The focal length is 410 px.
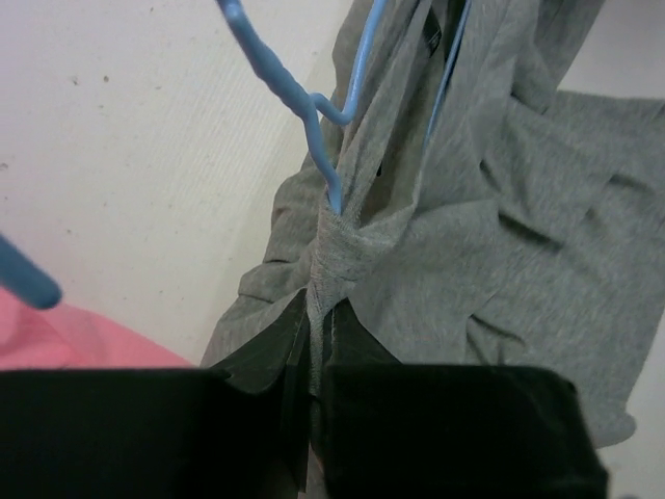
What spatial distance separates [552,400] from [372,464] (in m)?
0.015

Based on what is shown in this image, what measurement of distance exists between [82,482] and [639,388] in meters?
0.320

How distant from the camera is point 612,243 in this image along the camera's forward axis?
0.883 feet

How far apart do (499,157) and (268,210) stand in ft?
0.541

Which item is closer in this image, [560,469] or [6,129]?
[560,469]

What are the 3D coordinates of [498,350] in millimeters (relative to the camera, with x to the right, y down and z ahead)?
(106, 62, 262)

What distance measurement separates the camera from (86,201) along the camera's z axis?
0.308 metres

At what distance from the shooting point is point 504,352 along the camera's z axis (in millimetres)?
258

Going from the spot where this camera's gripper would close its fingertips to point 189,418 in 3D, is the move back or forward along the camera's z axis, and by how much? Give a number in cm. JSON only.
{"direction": "back", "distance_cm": 10.9}

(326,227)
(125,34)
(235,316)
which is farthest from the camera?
(125,34)

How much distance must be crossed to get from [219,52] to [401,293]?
24.0 centimetres

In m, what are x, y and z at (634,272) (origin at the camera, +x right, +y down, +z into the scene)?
(0.198, 0.012, 0.266)

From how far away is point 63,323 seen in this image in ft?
0.898

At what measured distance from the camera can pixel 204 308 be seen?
0.288m

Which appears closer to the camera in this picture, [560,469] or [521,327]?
[560,469]

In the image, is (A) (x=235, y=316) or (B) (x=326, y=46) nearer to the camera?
(A) (x=235, y=316)

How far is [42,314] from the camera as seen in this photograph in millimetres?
269

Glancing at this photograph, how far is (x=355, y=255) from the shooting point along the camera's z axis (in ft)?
0.385

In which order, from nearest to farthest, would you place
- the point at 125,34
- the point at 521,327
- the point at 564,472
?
the point at 564,472 < the point at 521,327 < the point at 125,34

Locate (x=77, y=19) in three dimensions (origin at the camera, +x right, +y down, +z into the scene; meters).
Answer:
(-0.216, -0.197, 0.336)

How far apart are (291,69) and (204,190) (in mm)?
115

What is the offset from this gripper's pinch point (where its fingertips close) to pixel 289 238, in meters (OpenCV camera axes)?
(-0.024, -0.027, 0.117)

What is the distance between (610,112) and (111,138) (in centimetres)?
37.0

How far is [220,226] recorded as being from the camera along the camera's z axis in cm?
29.7

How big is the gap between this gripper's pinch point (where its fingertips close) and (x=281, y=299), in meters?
0.095

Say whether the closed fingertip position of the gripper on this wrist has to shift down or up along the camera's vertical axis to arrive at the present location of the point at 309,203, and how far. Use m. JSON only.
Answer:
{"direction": "up", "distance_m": 0.050}

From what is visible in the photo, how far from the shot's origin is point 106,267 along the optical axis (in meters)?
0.298
